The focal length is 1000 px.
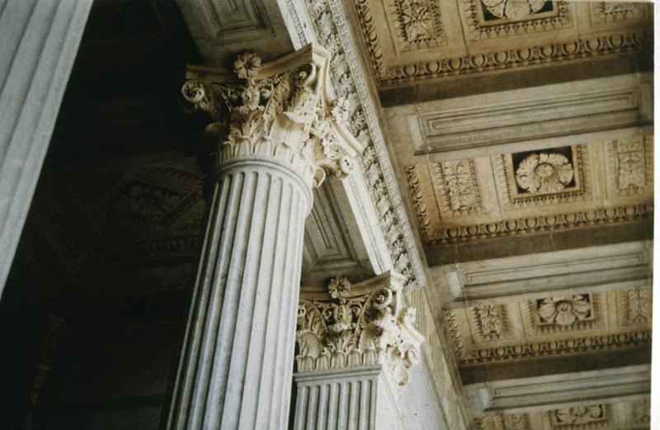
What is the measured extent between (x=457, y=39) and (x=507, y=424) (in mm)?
7583

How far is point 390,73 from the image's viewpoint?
9.16 m

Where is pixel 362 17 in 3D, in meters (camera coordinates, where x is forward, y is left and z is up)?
(8.55, -0.28, 1.68)

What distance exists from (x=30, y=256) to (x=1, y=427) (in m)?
1.77

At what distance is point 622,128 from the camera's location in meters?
9.40

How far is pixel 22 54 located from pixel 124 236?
280 inches

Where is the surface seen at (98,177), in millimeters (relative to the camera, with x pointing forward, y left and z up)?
(9648, 2227, 365)

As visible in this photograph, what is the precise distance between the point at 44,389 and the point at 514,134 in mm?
5556

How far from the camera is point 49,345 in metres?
10.5

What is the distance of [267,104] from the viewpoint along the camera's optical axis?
21.3ft

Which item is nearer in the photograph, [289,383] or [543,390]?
[289,383]

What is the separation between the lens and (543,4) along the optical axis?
28.3 ft

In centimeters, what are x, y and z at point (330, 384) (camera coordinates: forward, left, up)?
(801, 0, -135)

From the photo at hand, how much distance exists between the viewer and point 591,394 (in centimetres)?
1353

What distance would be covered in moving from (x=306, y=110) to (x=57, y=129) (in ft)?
8.43

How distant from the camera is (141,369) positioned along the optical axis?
10.5m

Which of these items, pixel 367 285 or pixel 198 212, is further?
pixel 198 212

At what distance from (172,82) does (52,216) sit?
3139mm

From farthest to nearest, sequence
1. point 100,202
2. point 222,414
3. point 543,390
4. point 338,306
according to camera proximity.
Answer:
point 543,390, point 100,202, point 338,306, point 222,414

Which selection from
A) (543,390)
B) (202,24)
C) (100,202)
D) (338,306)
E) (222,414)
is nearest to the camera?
(222,414)

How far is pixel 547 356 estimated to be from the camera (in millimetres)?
13352

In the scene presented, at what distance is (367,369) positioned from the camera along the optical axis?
8070mm
